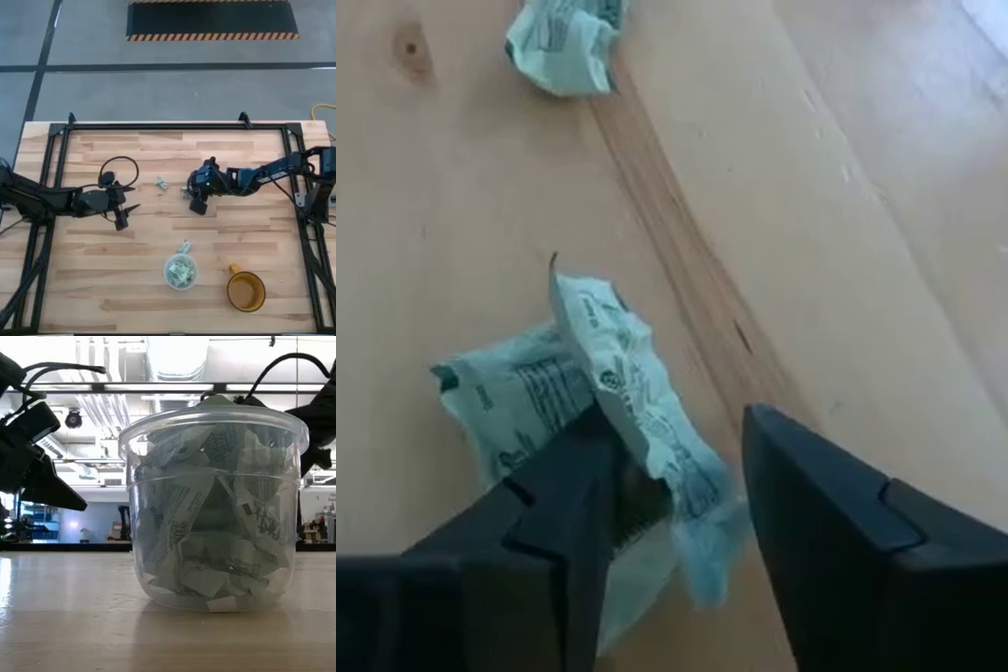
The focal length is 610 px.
Question: which one closer to camera, the point at [1007, 135] or the sachet at [583, 403]? Return JSON.
Answer: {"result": "sachet at [583, 403]"}

Question: Need depth of the point at [637, 213] from the camera. Measure in cm. Return JSON.
Answer: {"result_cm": 13.2}

Question: Report the depth value at the point at [715, 126]. Measure in cm. Return JSON.
Answer: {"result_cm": 14.3}

Question: what is distance of the point at [371, 396] to the camera
Measure in cm. Return JSON.
Answer: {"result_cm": 10.9}

Question: Of the two, the point at [546, 344] and the point at [406, 159], which is closest to the camera? Return JSON.
Answer: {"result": "point at [546, 344]"}

Question: What is the true 3D distance from the sachet at [583, 403] to the point at [546, 344] (cm)? Return JSON.
Answer: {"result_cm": 1.3}

